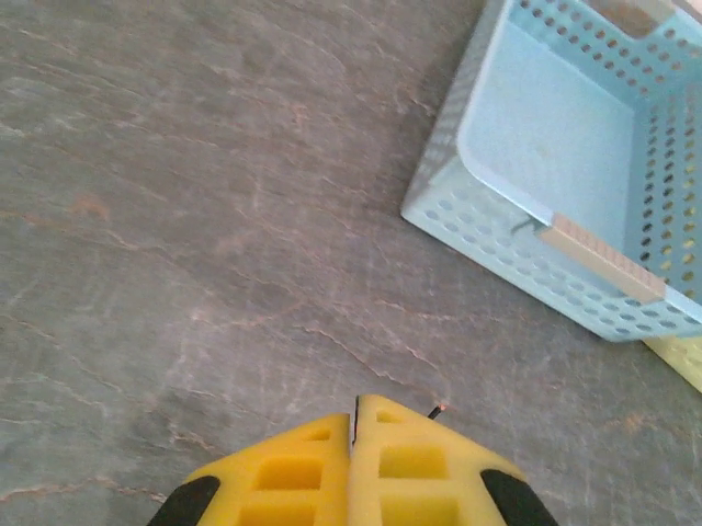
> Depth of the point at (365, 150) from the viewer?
Somewhere near 300 millimetres.
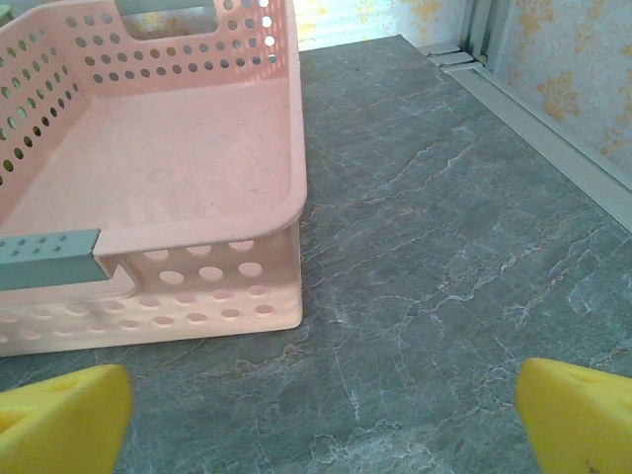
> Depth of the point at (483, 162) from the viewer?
Somewhere near 264 millimetres.
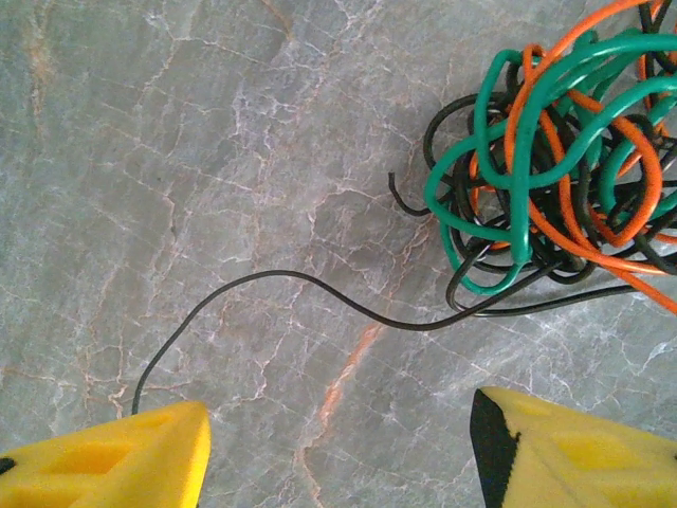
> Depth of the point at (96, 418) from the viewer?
Somewhere near 205 millimetres.
